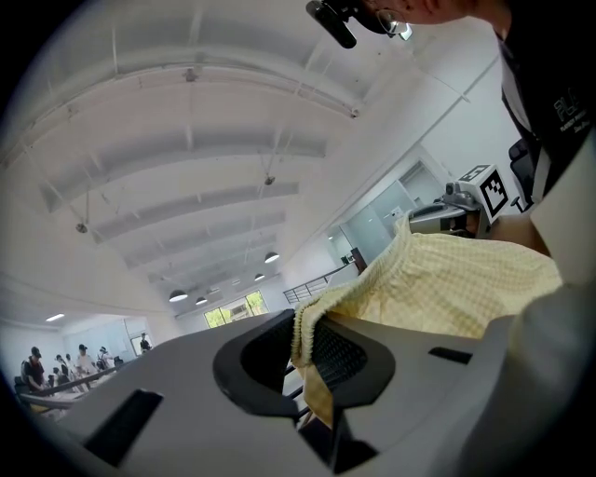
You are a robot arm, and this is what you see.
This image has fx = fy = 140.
Between the point at (x=308, y=159) and the point at (x=199, y=257), which is nearer the lens?
The point at (x=308, y=159).
Between the point at (x=304, y=244) and the point at (x=343, y=129), which is nearer the lens?
The point at (x=343, y=129).
Between the point at (x=191, y=191) and the point at (x=307, y=163), which is nearer the lens?
The point at (x=191, y=191).
Compute the depth of the point at (x=255, y=183) in camera coordinates. (in metres)
3.30 m.
Measure the straight-line distance from the point at (x=304, y=244) to the point at (x=343, y=129). (in metres)
3.73 m.
